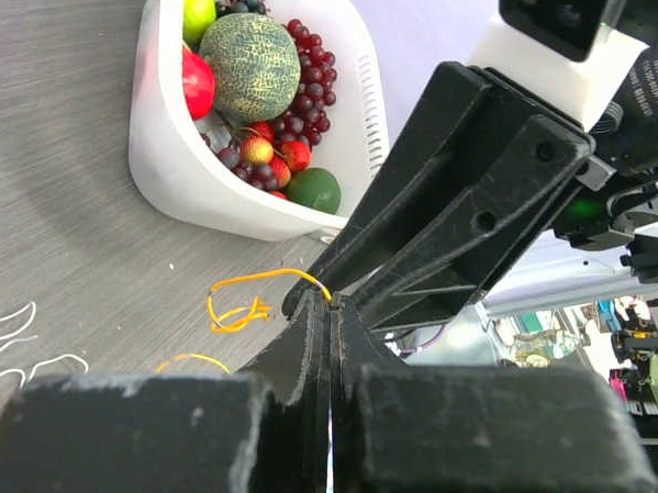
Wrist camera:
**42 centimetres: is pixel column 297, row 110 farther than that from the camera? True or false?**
true

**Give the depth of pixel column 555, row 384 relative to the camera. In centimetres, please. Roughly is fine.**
3

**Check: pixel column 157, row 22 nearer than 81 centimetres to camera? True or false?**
true

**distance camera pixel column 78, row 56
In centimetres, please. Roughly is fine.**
43

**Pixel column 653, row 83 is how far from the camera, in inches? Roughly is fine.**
8

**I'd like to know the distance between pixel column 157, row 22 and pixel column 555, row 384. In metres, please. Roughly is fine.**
0.39

